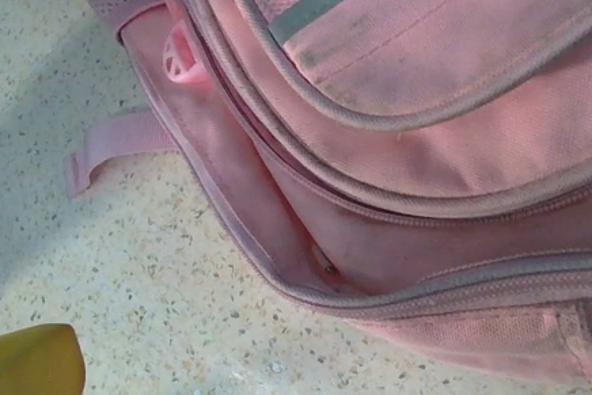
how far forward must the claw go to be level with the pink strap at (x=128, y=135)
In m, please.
0.20
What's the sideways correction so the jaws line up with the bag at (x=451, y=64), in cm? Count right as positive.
3
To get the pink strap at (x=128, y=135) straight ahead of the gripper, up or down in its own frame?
down
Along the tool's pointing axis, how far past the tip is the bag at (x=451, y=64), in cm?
7
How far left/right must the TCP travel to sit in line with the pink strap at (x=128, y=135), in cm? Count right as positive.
-12
